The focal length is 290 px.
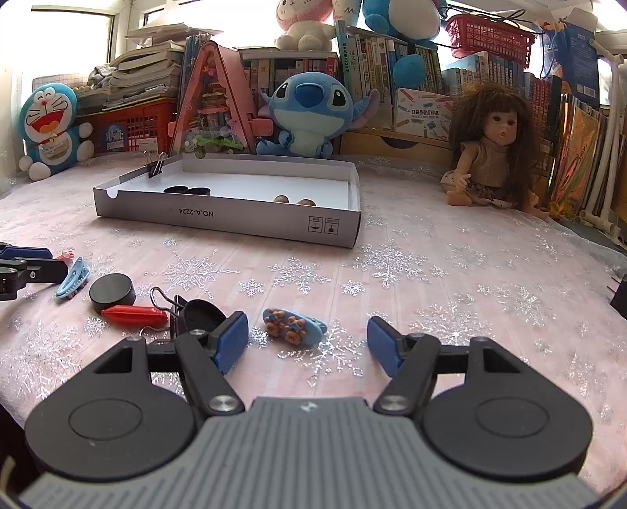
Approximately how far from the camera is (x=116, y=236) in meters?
0.246

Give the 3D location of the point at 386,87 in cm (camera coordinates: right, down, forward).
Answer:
(16.6, -35.2, 55.0)

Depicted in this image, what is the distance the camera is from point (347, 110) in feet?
1.497

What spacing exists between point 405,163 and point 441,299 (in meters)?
0.403

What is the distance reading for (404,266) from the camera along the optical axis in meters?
0.239

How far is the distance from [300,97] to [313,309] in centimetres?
37.7

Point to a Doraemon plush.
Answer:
[49, 125]

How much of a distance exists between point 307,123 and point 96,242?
0.361 m

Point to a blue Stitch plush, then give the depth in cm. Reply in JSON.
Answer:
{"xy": [309, 114], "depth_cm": 44.0}

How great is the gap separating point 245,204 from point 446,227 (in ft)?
0.768

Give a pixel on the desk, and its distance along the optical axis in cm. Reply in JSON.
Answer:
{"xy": [431, 266], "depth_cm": 24.1}

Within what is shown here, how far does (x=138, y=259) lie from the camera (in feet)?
0.700

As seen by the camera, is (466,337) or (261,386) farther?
(466,337)

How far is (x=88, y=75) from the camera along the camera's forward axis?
0.584 metres

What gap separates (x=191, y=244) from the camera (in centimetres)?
24.2

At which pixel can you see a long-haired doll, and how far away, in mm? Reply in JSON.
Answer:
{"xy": [493, 153], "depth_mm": 418}

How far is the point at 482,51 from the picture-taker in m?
0.438

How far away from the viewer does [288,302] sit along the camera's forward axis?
0.624 feet

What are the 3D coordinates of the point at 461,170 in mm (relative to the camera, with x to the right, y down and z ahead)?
(258, -135, 439)

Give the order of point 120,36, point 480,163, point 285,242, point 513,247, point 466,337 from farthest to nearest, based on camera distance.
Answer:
point 120,36 → point 480,163 → point 513,247 → point 285,242 → point 466,337

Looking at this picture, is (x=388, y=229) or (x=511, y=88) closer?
(x=388, y=229)
